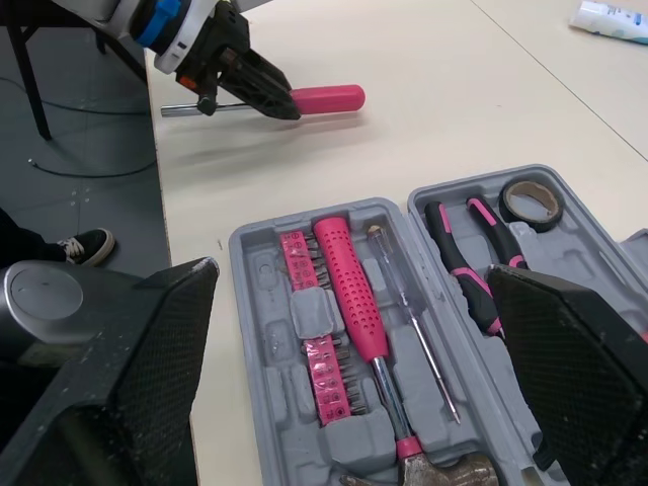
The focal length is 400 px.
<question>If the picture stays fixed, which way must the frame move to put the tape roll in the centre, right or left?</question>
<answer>Right</answer>
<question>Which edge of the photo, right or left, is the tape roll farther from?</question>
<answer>Left</answer>
